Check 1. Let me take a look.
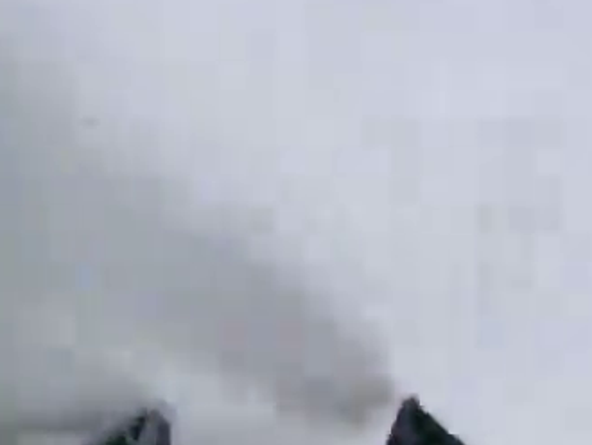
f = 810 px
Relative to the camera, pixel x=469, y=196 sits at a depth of four inches.
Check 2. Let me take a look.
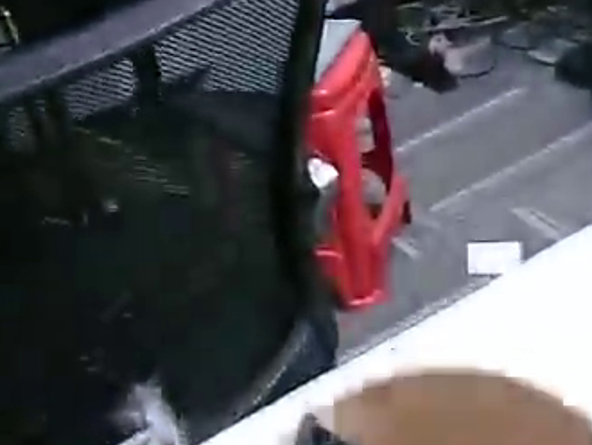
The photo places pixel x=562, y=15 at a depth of ninety-one inches.
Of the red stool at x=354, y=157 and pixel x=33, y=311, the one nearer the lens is pixel x=33, y=311.
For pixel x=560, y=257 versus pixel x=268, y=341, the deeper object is pixel x=268, y=341.
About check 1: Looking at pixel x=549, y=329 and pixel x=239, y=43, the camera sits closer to pixel x=239, y=43.
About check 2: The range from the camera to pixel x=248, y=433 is eighteen inches.
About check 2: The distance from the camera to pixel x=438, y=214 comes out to sixty-seven inches.
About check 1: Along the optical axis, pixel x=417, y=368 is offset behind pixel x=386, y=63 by one inch.
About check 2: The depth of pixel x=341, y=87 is fifty-three inches.
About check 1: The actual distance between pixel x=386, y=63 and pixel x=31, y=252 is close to two inches.
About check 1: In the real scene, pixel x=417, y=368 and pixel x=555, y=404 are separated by one inch, point to point.
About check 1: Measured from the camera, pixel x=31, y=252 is four inches away.
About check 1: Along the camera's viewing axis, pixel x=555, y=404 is five inches out.
